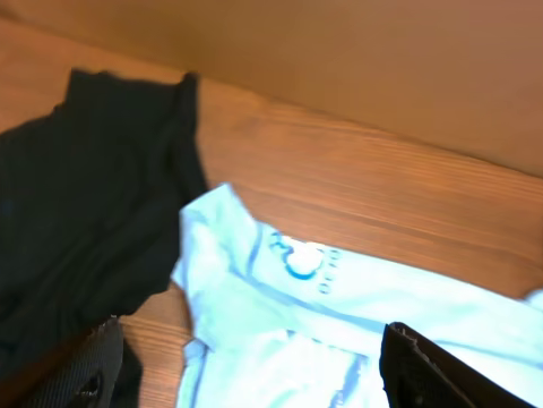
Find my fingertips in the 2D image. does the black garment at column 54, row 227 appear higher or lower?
Higher.
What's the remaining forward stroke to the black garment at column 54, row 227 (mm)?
333 mm.
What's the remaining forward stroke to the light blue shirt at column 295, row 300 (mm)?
324 mm.
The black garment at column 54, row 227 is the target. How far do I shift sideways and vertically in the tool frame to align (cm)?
Left: 25.3 cm, down: 15.7 cm.
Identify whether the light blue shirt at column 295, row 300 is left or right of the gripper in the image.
Right.
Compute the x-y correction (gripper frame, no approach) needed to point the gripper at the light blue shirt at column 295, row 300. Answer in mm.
Right: 57 mm, down: 267 mm.
